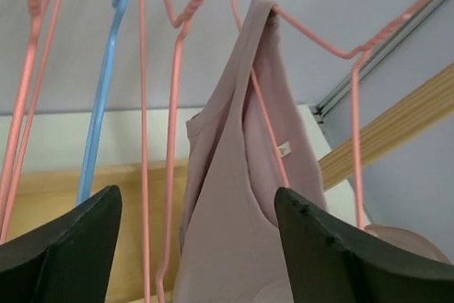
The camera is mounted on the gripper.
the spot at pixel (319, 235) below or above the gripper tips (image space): below
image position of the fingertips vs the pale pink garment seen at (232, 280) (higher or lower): higher
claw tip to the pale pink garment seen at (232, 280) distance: 286mm
